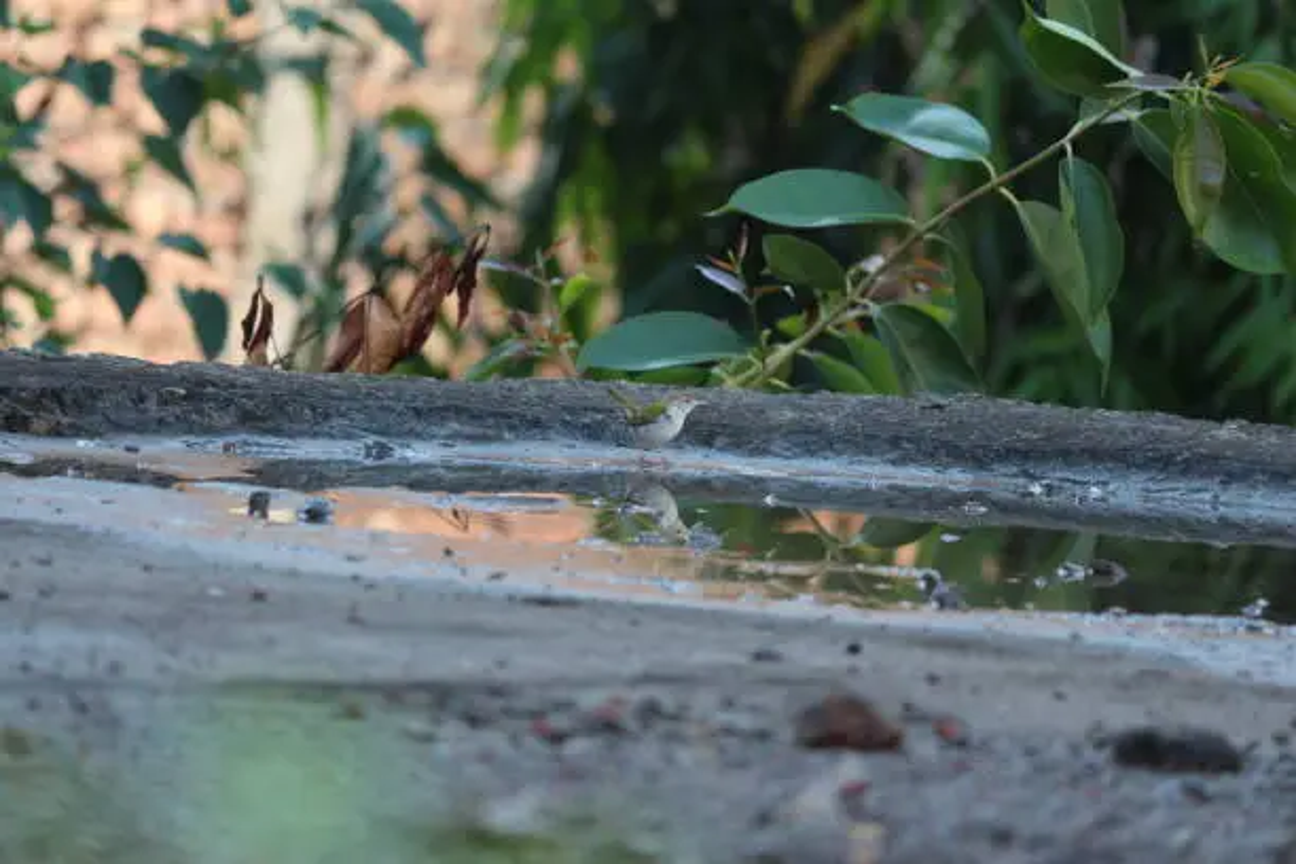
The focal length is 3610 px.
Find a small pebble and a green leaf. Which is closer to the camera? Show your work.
Small pebble: at (1176, 750), depth ≈ 254.8 cm
Green leaf: at (818, 200), depth ≈ 401.8 cm
Depths: 254.8 < 401.8
Answer: small pebble
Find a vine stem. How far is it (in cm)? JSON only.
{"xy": [909, 240], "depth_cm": 410.2}
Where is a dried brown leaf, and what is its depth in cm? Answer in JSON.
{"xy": [426, 301], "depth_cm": 420.1}
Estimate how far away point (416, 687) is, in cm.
259.9
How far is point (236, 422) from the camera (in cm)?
358.3
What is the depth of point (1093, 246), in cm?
377.5
